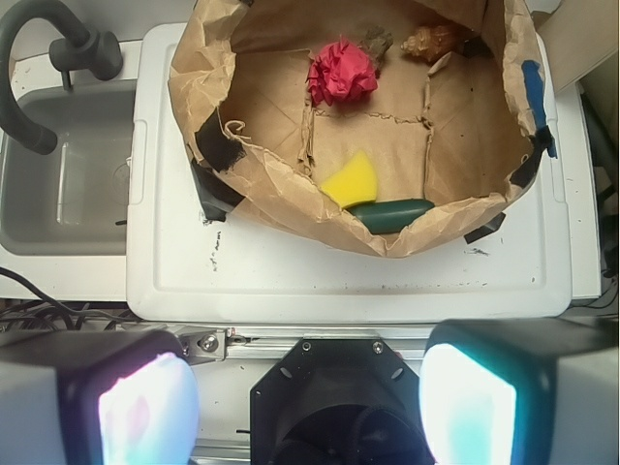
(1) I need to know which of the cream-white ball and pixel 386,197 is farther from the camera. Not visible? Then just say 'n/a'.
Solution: n/a
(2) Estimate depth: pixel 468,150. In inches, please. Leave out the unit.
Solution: 11
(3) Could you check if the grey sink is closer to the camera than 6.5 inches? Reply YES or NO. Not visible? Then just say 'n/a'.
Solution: NO.
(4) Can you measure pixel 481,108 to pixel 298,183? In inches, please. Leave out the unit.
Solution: 9
